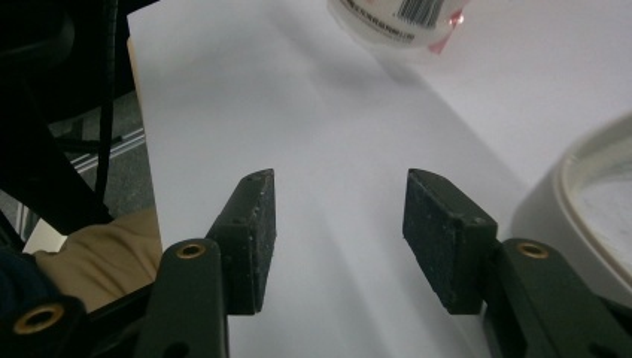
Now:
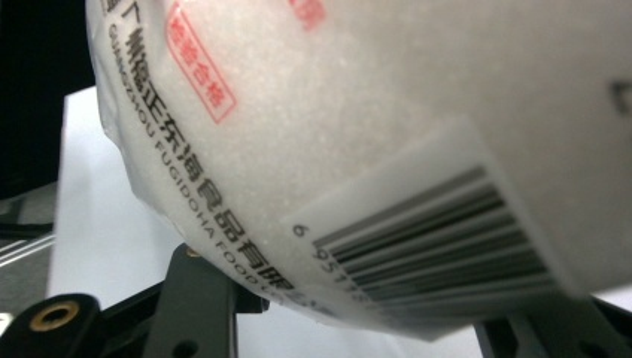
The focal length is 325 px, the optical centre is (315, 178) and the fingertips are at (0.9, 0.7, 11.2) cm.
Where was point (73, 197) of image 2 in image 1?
[153, 99]
